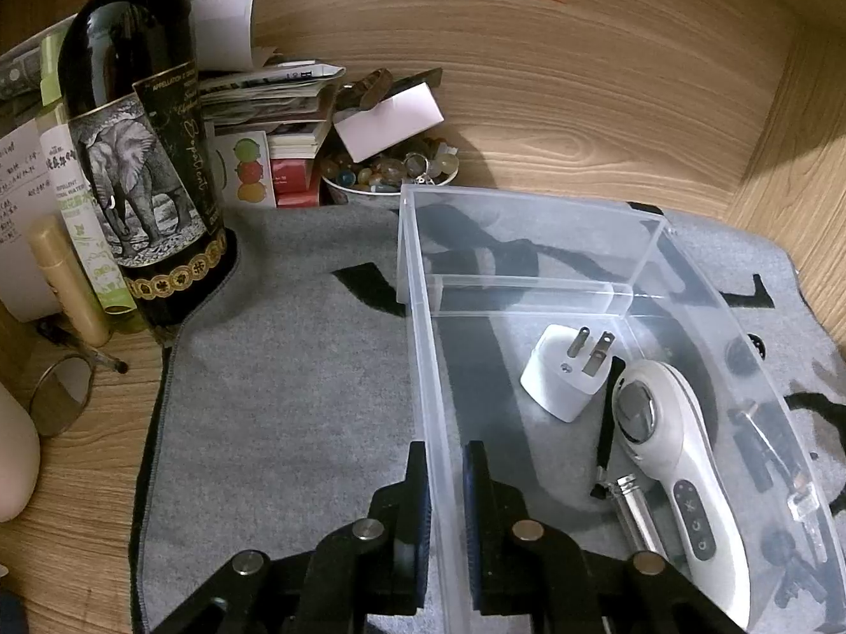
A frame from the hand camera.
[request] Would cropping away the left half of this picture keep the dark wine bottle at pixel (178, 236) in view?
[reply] no
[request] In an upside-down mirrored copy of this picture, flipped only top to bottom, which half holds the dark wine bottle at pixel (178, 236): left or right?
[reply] left
